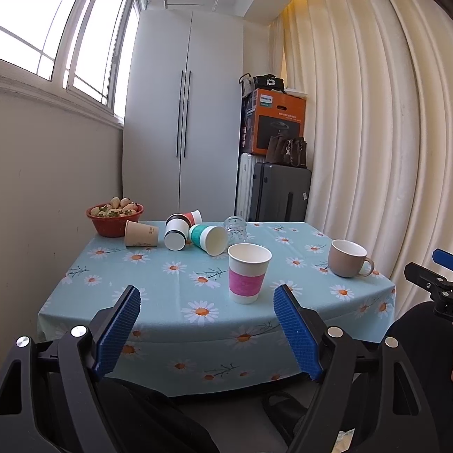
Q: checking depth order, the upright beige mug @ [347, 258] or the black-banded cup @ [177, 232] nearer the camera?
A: upright beige mug
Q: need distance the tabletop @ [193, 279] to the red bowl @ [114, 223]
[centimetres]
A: 29.3
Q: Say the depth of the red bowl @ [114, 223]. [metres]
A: 0.564
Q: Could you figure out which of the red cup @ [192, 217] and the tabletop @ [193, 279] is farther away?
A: red cup
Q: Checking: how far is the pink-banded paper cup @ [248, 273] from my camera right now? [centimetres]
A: 33.5
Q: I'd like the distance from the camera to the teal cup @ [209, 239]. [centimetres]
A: 52.1
